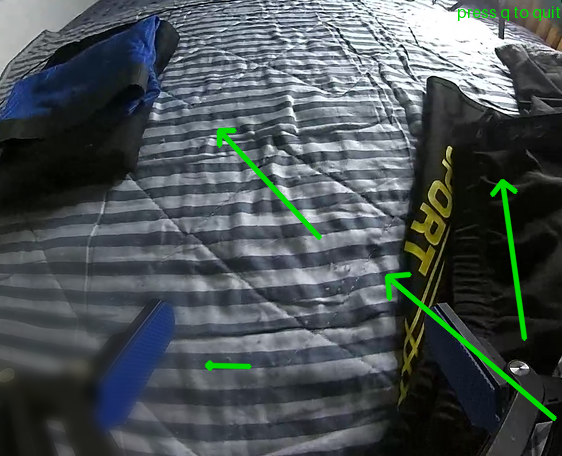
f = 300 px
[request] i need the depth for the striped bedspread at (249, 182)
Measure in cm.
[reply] 23.6
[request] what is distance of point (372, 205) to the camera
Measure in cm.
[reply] 22.4
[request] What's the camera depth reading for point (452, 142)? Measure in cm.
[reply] 22.8
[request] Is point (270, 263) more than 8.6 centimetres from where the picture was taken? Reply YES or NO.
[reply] YES
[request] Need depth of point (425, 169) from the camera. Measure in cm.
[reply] 22.3
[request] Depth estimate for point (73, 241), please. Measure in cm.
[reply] 21.0
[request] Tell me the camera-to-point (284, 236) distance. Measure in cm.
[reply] 21.1
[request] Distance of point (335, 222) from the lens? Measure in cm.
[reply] 21.6
